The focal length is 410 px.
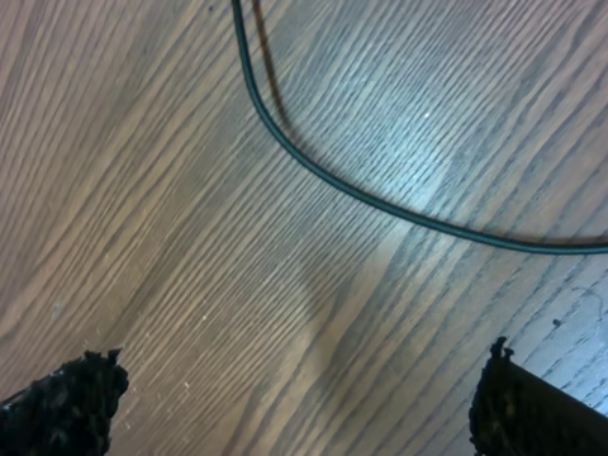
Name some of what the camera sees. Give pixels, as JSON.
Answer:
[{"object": "charger cable", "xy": [405, 215]}]

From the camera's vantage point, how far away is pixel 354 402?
0.205m

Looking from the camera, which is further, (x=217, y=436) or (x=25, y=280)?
(x=25, y=280)

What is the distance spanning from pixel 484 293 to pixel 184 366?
0.167 m

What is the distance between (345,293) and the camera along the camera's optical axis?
0.670 ft

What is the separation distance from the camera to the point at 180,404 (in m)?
0.239

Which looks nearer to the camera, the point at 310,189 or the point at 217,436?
the point at 310,189

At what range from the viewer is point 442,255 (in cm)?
18.8

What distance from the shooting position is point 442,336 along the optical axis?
0.190 meters

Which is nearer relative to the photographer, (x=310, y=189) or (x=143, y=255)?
(x=310, y=189)

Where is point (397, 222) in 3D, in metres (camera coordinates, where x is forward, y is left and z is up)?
(0.195, -0.044, 0.003)

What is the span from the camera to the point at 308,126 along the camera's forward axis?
8.13 inches

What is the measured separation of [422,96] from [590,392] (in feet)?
0.478

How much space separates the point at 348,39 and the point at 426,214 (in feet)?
0.301

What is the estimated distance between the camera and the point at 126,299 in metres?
0.249

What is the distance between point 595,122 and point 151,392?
0.873ft

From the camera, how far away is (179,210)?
234 mm

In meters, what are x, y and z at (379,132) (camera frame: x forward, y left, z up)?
(0.195, -0.036, 0.045)
